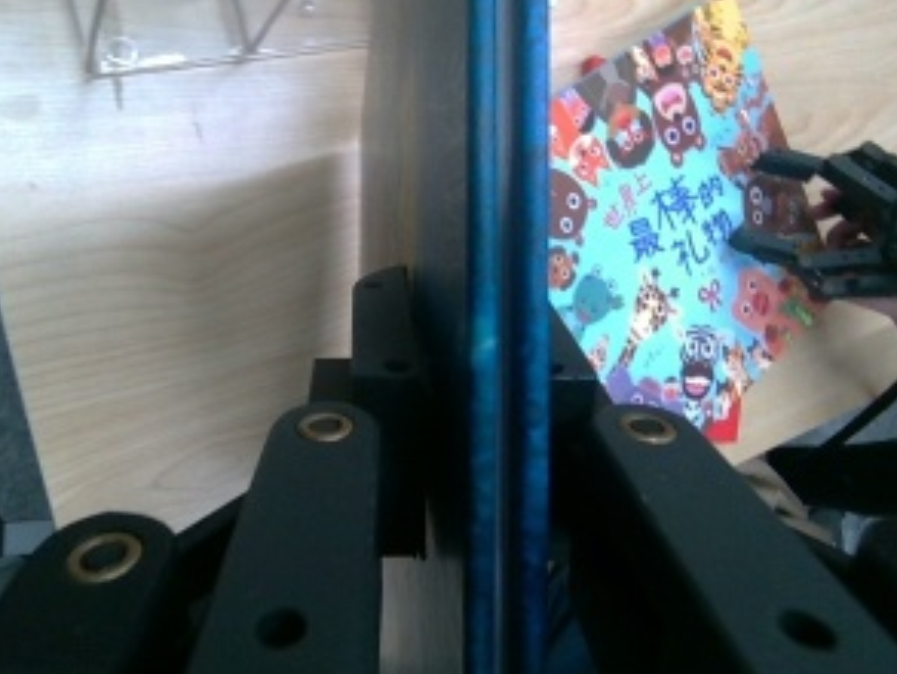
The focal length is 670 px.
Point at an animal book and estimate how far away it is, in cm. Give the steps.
Location: (684, 314)
Opposite edges: (614, 59), (737, 421)
Apparent size = sqrt((737 - 614)**2 + (421 - 59)**2) = 382 px
True size ~ 27.8 cm
Depth = focal length * true size / apparent size = 670 * 27.8 / 382 = 48.8 cm
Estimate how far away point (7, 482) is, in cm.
87.9
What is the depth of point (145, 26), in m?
0.323
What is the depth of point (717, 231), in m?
0.468
